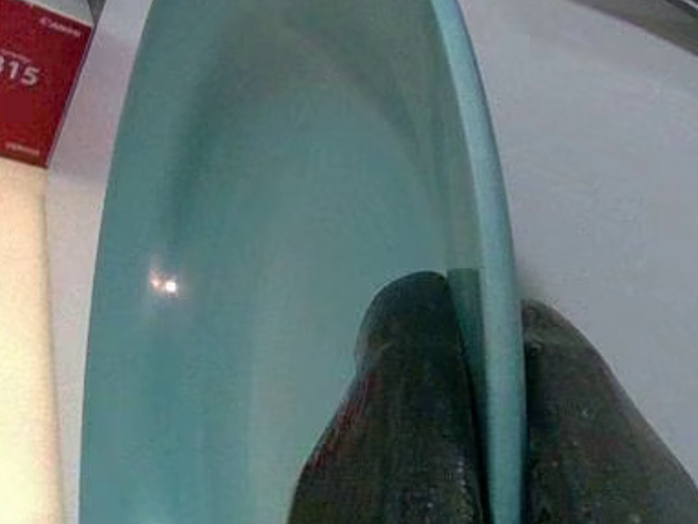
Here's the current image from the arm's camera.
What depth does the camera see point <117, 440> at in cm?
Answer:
22cm
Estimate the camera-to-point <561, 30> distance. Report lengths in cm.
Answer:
15cm
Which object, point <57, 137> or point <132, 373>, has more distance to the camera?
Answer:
point <57, 137>
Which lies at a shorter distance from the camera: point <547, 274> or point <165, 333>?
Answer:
point <547, 274>
